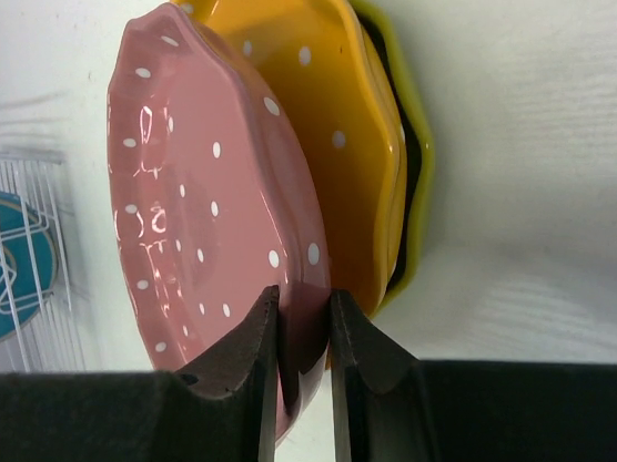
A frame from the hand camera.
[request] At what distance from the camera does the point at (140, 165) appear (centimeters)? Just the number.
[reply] 24.6
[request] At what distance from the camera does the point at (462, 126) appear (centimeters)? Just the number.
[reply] 16.5
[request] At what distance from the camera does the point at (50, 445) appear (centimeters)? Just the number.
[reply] 3.1
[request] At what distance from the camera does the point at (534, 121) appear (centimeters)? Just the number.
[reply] 14.7
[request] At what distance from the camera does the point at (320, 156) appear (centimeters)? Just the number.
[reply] 17.7
